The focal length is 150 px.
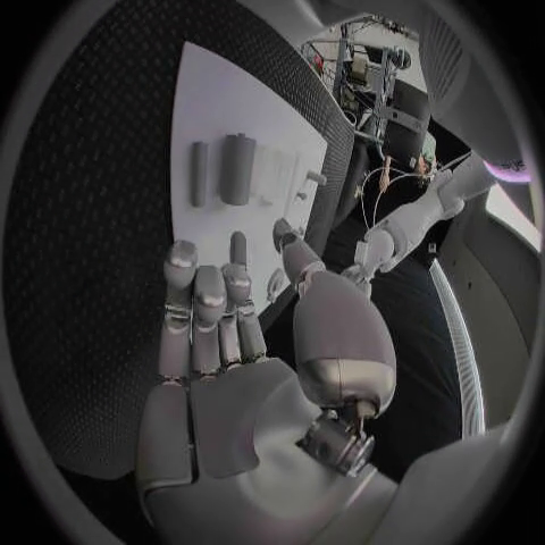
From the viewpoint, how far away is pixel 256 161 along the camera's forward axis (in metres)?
0.179

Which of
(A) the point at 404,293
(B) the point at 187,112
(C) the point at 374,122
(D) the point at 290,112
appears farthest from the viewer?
(A) the point at 404,293

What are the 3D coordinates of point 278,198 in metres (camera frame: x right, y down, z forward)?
(0.019, -0.105, 0.260)

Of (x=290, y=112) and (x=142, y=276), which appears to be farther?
(x=290, y=112)

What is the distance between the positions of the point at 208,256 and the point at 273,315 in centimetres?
38.0

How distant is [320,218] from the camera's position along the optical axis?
0.541m

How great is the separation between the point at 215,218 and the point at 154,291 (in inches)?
3.84

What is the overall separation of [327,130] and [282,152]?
0.216 metres

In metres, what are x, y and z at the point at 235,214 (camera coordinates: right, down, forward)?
(-0.044, -0.061, 0.195)

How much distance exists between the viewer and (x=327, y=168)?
40.4cm

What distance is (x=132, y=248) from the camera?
4.15 inches

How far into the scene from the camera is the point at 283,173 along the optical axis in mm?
238

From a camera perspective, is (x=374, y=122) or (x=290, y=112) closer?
(x=290, y=112)

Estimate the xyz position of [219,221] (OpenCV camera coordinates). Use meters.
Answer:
(-0.060, -0.049, 0.178)

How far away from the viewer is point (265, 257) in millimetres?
307

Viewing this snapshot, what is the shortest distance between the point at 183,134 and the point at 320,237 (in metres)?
0.644

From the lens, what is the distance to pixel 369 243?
352mm

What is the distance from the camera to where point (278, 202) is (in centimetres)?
26.5

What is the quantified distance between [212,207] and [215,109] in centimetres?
8.6

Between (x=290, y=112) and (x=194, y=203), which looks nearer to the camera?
(x=194, y=203)

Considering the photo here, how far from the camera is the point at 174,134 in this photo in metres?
0.094

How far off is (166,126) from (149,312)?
0.156 metres

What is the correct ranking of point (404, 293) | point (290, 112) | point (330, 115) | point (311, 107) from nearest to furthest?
point (290, 112) → point (311, 107) → point (330, 115) → point (404, 293)
